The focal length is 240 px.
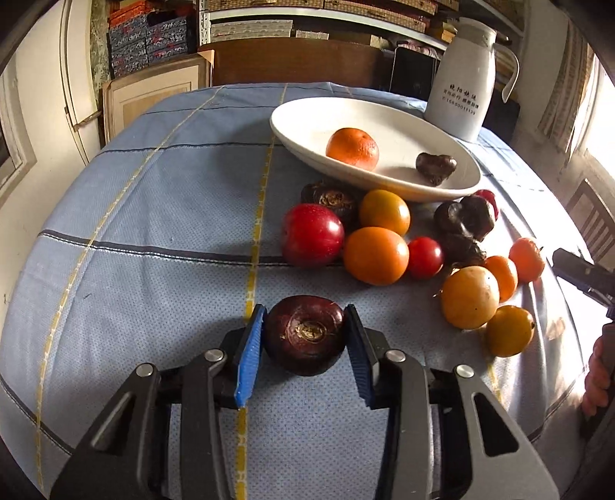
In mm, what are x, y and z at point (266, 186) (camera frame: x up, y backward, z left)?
(59, -203, 34)

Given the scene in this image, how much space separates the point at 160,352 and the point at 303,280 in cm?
9.7

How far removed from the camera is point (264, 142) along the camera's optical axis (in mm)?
259

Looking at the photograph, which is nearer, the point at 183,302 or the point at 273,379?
the point at 273,379

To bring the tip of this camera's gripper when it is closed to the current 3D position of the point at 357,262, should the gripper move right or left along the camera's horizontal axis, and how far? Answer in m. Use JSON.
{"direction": "right", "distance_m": 0.030}

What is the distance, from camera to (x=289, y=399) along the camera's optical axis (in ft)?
0.331

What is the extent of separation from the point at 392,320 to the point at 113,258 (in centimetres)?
20.6

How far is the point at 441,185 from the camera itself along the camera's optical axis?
0.712 feet

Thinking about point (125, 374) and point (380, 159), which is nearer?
point (125, 374)

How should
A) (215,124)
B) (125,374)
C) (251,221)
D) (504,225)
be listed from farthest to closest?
1. (215,124)
2. (504,225)
3. (251,221)
4. (125,374)

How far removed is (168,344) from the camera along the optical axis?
0.364 ft

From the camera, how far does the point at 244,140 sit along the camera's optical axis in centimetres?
25.9

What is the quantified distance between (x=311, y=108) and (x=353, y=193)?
0.582 ft

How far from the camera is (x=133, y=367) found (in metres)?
0.097

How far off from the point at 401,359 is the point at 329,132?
282 millimetres

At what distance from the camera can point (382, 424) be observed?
9.3 cm

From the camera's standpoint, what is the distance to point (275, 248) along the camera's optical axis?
160 millimetres

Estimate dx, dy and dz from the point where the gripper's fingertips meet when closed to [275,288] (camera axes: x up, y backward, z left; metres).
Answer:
(0.014, -0.010, 0.017)

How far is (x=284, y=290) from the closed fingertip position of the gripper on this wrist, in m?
0.020

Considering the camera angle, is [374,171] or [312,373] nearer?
[312,373]

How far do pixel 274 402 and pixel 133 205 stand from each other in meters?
0.205

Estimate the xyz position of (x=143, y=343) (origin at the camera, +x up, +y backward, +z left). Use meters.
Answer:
(-0.053, -0.108, 0.094)

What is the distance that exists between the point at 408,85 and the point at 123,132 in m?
1.193

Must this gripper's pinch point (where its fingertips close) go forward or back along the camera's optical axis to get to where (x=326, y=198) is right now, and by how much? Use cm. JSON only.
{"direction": "forward", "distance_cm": 3.4}

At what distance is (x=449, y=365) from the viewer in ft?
0.369

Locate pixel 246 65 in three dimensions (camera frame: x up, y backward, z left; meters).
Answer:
(0.888, -0.831, 0.271)

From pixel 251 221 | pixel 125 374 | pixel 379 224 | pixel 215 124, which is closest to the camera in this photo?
pixel 125 374
